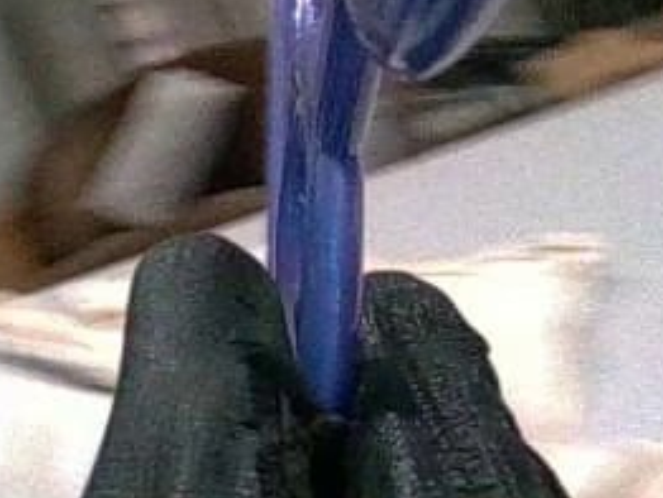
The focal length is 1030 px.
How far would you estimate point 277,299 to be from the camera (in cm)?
8.9

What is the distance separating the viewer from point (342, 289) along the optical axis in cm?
8.0

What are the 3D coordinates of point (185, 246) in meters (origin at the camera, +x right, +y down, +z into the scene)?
(-0.014, 0.000, 0.094)

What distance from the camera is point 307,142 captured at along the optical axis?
82 millimetres

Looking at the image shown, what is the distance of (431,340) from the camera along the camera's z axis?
8.5 cm

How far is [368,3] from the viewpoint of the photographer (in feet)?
0.205

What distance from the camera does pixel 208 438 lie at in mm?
67

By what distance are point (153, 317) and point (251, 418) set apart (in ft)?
0.057

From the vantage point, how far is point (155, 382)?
0.074 metres

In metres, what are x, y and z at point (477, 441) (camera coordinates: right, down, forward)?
(0.010, 0.013, 0.072)

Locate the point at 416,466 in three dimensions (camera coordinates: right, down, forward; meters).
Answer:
(0.005, 0.014, 0.069)

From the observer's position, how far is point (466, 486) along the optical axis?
0.068m

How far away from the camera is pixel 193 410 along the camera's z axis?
0.228 feet

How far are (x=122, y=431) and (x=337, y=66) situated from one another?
30mm
